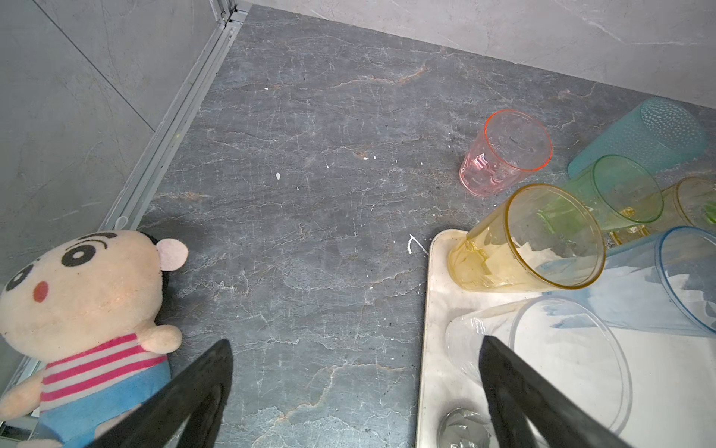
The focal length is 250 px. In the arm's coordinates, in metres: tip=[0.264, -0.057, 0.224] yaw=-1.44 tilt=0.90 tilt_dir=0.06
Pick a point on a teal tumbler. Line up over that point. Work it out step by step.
Teal tumbler: at (650, 145)
Spot straight below the gripper: (340, 343)
Error right in the picture ≈ 0.356 m
Error up in the picture ≈ 0.198 m
Picture right, in the arm's axes = (cos(yaw), sin(yaw)) = (cos(-1.44), sin(-1.44)) = (0.130, -0.991)
Picture up, in the arm's axes = (-sin(yaw), cos(yaw)) = (0.991, 0.130)
Move = error right × picture right + error up × picture up = 0.356 × (0.130, -0.991) + 0.198 × (0.991, 0.130) = (0.242, -0.327) m
Goal = tip + move = (0.264, -0.057) + (0.242, -0.327) = (0.506, -0.384) m
Length of the move = √(0.242² + (-0.327)²) = 0.407 m
Lined up before moving (within 0.02 m)? 0.407 ≥ 0.02, so no
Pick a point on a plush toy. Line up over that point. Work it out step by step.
Plush toy: at (80, 304)
Spot straight below the gripper: (340, 343)
Error right in the picture ≈ -0.214 m
Error up in the picture ≈ 0.029 m
Picture right, in the arm's axes = (cos(yaw), sin(yaw)) = (cos(-1.44), sin(-1.44)) = (0.130, -0.991)
Picture up, in the arm's axes = (-sin(yaw), cos(yaw)) = (0.991, 0.130)
Move = error right × picture right + error up × picture up = -0.214 × (0.130, -0.991) + 0.029 × (0.991, 0.130) = (0.001, 0.216) m
Goal = tip + move = (0.264, -0.057) + (0.001, 0.216) = (0.265, 0.159) m
Length of the move = √(0.001² + 0.216²) = 0.216 m
Lined up before moving (within 0.02 m)? 0.216 ≥ 0.02, so no
